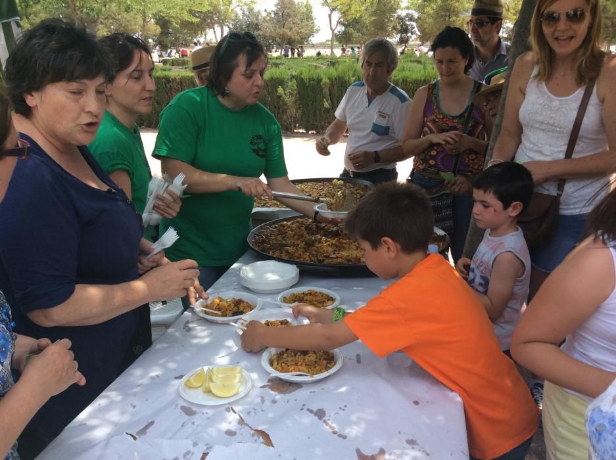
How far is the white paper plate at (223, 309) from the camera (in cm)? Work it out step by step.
Edge pixels: (195, 313), (260, 300)
Actual size: about 28.7 cm
Size in pixels = sqrt((260 - 195)^2 + (313 - 300)^2) = 66 px
Focal length: about 480 px
Distance = focal length * actual size / size in pixels = 480 * 28.7 / 66 = 208.7 cm
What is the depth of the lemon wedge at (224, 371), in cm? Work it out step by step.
Edge pixels: (207, 371), (242, 371)
Actual size: about 11.0 cm
Size in pixels = 242 - 207 = 35 px
Distance = focal length * actual size / size in pixels = 480 * 11.0 / 35 = 150.9 cm
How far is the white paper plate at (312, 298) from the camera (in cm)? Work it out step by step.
Edge pixels: (276, 297), (340, 299)
Actual size: about 28.8 cm
Size in pixels = sqrt((340 - 276)^2 + (299 - 297)^2) = 64 px
Distance = focal length * actual size / size in pixels = 480 * 28.8 / 64 = 216.0 cm
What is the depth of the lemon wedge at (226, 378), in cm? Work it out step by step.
Edge pixels: (211, 378), (241, 377)
Actual size: about 9.5 cm
Size in pixels = sqrt((241 - 211)^2 + (378 - 377)^2) = 30 px
Distance = focal length * actual size / size in pixels = 480 * 9.5 / 30 = 152.0 cm
